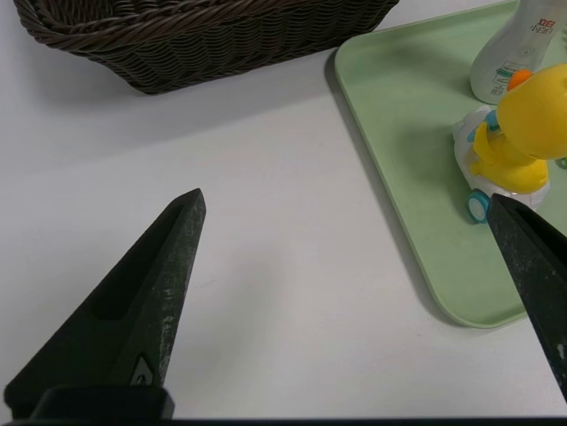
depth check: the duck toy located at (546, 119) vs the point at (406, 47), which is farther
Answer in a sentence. For the duck toy located at (546, 119) versus the point at (406, 47), the deeper object is the point at (406, 47).
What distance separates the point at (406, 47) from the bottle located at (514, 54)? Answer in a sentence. The 3D distance between the point at (406, 47) and the bottle located at (514, 54) comes to 10.6 cm.
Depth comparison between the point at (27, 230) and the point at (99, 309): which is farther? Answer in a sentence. Comparing the point at (27, 230) with the point at (99, 309), the object at greater depth is the point at (27, 230).
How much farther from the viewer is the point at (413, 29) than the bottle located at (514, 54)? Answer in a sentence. Measured from the camera, the point at (413, 29) sits behind the bottle located at (514, 54) by 8.2 cm.
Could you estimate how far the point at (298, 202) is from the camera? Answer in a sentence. The estimated depth of the point at (298, 202) from the camera is 29.9 cm.
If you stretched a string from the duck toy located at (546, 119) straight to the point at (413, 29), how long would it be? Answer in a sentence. The point at (413, 29) lies at a distance from the duck toy located at (546, 119) of about 19.9 cm.
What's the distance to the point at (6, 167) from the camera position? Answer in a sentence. The point at (6, 167) has a depth from the camera of 32.6 cm.
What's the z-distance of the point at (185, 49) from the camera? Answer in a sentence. The distance from the camera to the point at (185, 49) is 28.4 cm.
